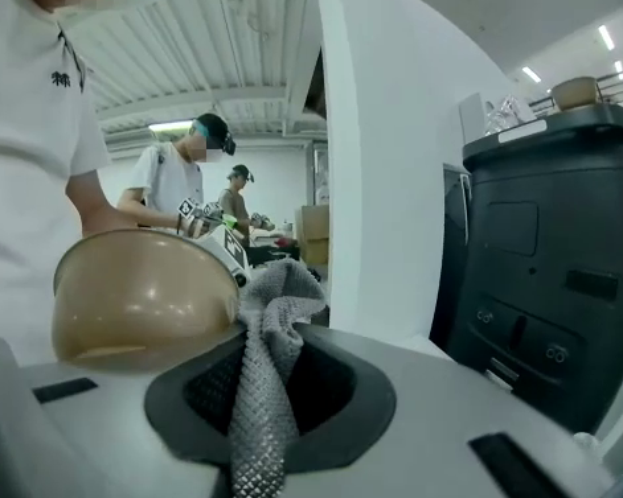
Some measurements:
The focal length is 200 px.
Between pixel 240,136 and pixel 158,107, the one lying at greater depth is pixel 240,136.
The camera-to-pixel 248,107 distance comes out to 2.45 metres.
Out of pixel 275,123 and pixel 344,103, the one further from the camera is pixel 275,123.
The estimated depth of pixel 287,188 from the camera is 3.29 metres.
